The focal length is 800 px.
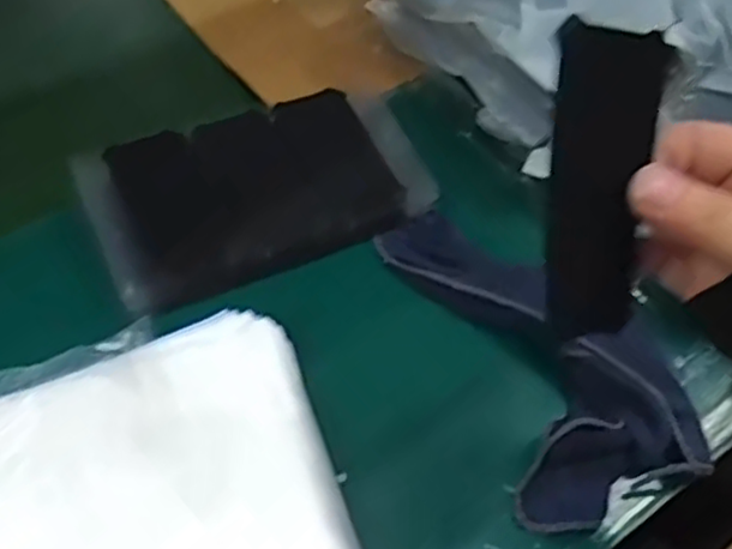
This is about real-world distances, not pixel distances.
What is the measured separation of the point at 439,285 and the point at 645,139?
0.21 m

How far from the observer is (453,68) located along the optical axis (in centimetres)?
52.7

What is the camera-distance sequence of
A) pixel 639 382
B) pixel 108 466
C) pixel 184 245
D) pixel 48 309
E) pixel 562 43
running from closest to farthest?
pixel 562 43 < pixel 108 466 < pixel 639 382 < pixel 184 245 < pixel 48 309

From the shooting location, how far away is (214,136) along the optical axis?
1.619 ft

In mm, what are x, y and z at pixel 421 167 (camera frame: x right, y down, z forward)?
(34, -65, 490)

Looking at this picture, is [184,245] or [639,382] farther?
[184,245]

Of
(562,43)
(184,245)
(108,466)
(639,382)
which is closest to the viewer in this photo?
(562,43)

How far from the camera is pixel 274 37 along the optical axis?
0.60m

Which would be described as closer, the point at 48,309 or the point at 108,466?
the point at 108,466

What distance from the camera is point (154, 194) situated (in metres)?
0.47

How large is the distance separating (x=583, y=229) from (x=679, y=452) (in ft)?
0.63

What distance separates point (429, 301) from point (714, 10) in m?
0.24

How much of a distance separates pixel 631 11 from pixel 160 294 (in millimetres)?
315

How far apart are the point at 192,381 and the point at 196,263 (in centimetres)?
9.0

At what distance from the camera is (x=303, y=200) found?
0.46 metres

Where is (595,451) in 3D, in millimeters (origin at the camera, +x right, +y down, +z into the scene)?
(115, 89, 391)

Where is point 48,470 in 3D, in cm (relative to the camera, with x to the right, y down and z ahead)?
(-13.7, 8.5, 35.2)

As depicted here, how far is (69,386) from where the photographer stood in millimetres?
377

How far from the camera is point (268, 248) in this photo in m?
0.45

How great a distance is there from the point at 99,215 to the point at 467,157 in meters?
0.23

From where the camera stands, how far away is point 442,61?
0.53 metres

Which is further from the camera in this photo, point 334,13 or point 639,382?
point 334,13

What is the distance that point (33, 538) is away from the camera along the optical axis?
336mm
